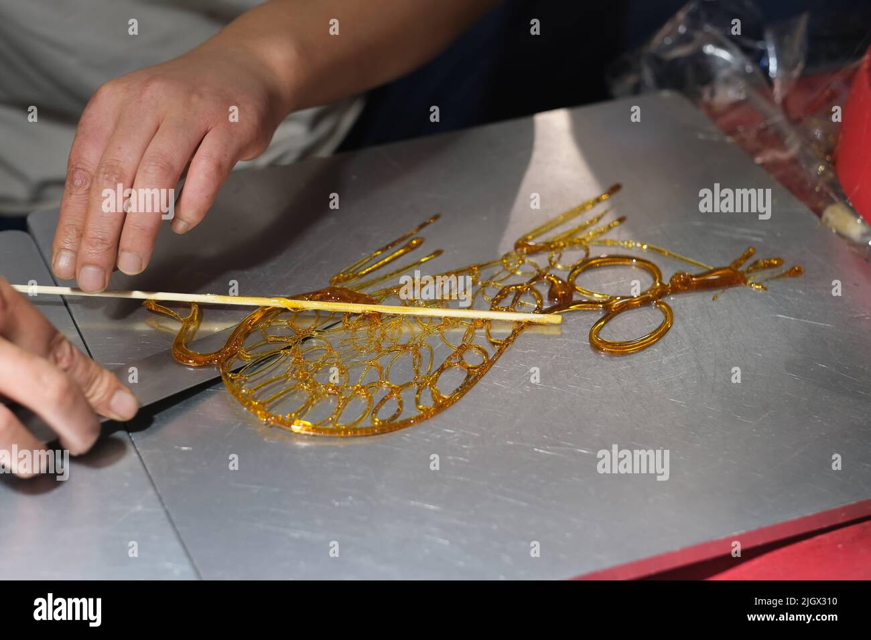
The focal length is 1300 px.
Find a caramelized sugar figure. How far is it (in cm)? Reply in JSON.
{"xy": [433, 352], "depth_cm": 59.4}
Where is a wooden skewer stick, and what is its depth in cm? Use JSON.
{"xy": [304, 302], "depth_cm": 59.2}
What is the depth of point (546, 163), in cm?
71.6
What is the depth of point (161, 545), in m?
0.519
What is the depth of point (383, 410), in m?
0.566
